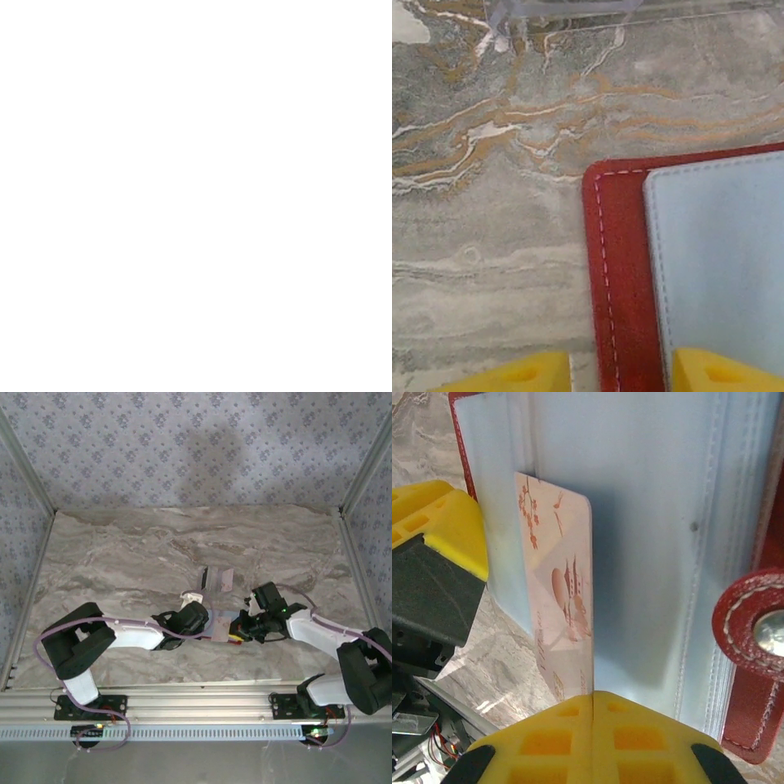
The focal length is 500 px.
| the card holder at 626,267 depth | 10.2 centimeters |
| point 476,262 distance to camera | 10.4 centimeters |
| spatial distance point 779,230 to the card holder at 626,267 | 3.1 centimeters |
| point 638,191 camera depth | 10.6 centimeters |
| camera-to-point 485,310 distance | 10.2 centimeters |
